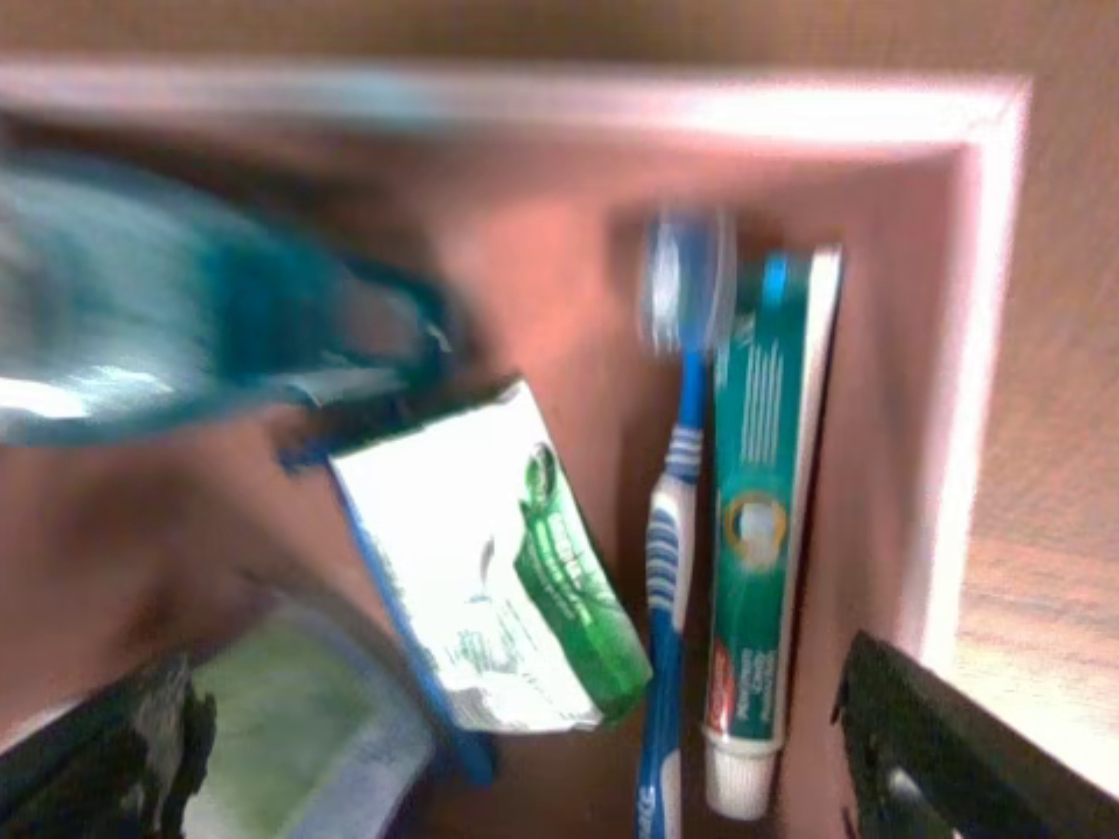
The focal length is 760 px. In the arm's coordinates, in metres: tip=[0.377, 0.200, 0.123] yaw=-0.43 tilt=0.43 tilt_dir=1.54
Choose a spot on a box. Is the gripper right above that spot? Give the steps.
Box: at (877, 140)
Spot straight below the gripper: (556, 539)
Gap right in the picture ~ 0.058 m
Gap up in the picture ~ 0.080 m
Picture right, in the arm's axes = (cos(yaw), sin(yaw)) = (cos(-0.43), sin(-0.43)) = (0.909, -0.417)
Picture up, in the arm's axes = (-sin(yaw), cos(yaw)) = (0.417, 0.909)
Move = gap right * picture right + gap up * picture up = 0.058 * (0.909, -0.417) + 0.080 * (0.417, 0.909) = (0.086, 0.049) m
Target = tip + move = (0.377, 0.200) + (0.086, 0.049) = (0.463, 0.249) m
Length of the move = sqrt(0.086**2 + 0.049**2) = 0.099 m
Lined up (within 0.02 m)? 0.099 >= 0.02, so no
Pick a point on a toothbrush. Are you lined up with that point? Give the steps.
Toothbrush: at (691, 236)
Spot straight below the gripper: (556, 539)
Gap right in the picture ~ 0.033 m
Gap up in the picture ~ 0.078 m
Picture right, in the arm's axes = (cos(yaw), sin(yaw)) = (cos(-0.43), sin(-0.43)) = (0.909, -0.417)
Picture up, in the arm's axes = (-sin(yaw), cos(yaw)) = (0.417, 0.909)
Move = gap right * picture right + gap up * picture up = 0.033 * (0.909, -0.417) + 0.078 * (0.417, 0.909) = (0.063, 0.057) m
Target = tip + move = (0.377, 0.200) + (0.063, 0.057) = (0.440, 0.257) m
Length of the move = sqrt(0.063**2 + 0.057**2) = 0.085 m
Lined up (within 0.02 m)? 0.085 >= 0.02, so no
